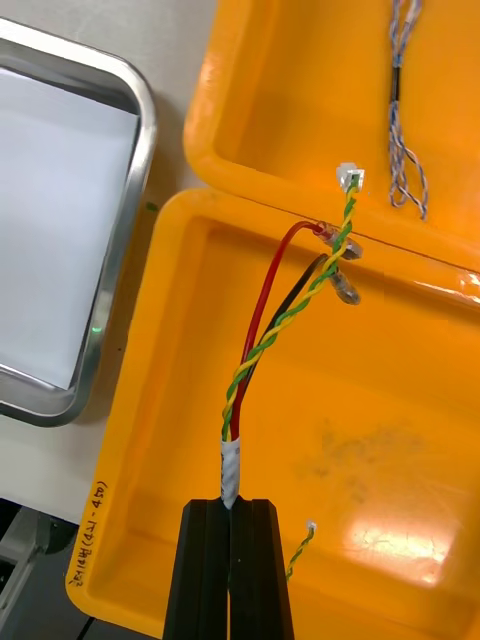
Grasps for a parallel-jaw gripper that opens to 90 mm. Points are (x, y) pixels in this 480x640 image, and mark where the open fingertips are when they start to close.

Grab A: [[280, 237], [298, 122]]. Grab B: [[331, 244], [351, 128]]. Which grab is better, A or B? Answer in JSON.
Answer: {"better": "B", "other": "misses"}

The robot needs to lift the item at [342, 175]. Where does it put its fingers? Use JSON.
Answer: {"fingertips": [[308, 188], [377, 186]]}

